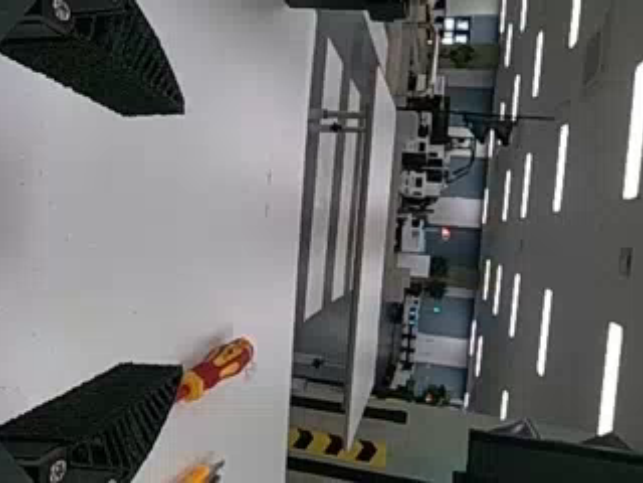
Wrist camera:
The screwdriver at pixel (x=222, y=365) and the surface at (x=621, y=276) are 4.560 m apart.
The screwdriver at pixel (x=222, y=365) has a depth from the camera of 0.406 m.
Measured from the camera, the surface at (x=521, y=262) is 8.473 m away.
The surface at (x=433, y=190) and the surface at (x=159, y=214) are 10.219 m apart.
